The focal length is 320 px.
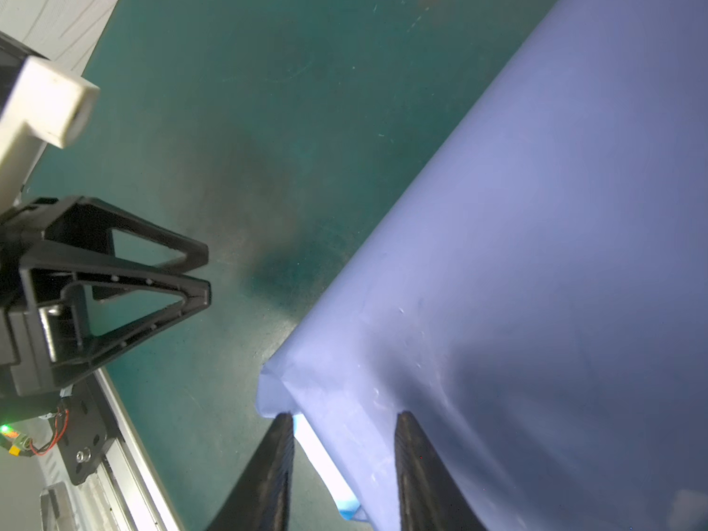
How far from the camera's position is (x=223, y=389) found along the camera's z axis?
0.257 meters

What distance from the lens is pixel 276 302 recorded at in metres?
0.247

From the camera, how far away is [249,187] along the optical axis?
0.269m

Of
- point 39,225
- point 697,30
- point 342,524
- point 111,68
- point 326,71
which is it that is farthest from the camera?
point 111,68

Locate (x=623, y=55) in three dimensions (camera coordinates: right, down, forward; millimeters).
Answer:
(94, -69, 112)

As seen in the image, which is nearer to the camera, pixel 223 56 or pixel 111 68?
pixel 223 56

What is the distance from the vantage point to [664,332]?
0.104 meters

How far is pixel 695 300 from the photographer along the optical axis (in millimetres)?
102

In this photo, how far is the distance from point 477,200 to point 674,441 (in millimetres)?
89

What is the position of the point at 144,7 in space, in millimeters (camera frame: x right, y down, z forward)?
(-262, -302, 365)

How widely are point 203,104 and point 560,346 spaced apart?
0.343 metres

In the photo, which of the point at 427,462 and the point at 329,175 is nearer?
the point at 427,462

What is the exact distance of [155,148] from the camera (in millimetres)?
324

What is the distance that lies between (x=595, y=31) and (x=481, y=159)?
0.186 ft

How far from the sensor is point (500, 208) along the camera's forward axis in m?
0.122

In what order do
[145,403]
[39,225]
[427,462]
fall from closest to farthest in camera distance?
1. [427,462]
2. [39,225]
3. [145,403]

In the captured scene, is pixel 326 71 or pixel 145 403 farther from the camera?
pixel 145 403

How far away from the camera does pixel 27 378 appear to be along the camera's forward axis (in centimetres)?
13.6

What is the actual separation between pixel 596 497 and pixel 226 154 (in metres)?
0.312

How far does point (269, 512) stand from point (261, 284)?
0.200m

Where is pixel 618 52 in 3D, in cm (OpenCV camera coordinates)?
(9.3, -7.1, 11.3)

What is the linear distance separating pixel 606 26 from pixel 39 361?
262 millimetres

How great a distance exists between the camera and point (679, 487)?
9.9 centimetres
